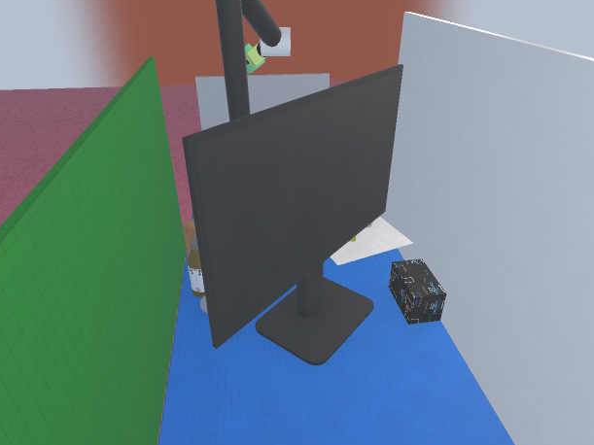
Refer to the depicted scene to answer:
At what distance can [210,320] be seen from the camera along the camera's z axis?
1.984 feet

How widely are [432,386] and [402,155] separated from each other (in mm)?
1291

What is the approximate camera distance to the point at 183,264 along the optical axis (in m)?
2.05

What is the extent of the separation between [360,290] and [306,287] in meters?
0.19

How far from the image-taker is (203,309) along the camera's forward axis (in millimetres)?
872

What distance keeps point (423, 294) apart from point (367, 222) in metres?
0.20

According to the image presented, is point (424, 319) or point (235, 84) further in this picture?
point (235, 84)

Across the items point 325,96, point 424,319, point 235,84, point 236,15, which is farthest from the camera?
point 235,84

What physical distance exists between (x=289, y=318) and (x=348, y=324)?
4.76 inches

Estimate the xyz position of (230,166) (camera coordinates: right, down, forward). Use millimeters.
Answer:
(-83, -70, 531)

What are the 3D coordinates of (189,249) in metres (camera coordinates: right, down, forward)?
(-0.253, 0.063, 0.995)

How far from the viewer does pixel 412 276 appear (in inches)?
34.62

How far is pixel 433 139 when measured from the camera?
155.8cm

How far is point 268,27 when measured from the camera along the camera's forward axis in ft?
4.07

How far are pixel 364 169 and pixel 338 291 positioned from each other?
281 mm

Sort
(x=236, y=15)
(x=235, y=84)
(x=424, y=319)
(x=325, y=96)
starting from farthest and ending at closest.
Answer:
(x=235, y=84) → (x=236, y=15) → (x=424, y=319) → (x=325, y=96)

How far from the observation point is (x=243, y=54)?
116.4 cm

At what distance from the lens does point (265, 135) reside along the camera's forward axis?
0.56 meters

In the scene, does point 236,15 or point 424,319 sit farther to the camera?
point 236,15

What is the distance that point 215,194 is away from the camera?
0.53 meters

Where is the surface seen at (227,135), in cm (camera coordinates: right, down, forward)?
(-8.3, -10.4, 51.0)

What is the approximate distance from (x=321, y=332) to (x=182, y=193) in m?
2.10
